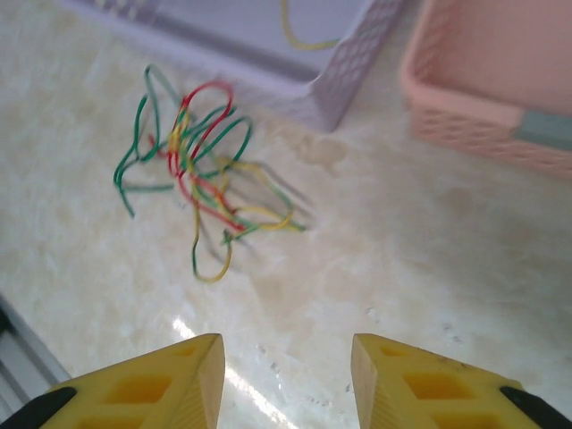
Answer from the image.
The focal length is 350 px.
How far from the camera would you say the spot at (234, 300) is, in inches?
10.9 inches

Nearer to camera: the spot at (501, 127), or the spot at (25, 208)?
the spot at (501, 127)

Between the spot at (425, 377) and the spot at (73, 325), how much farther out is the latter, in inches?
9.4 inches

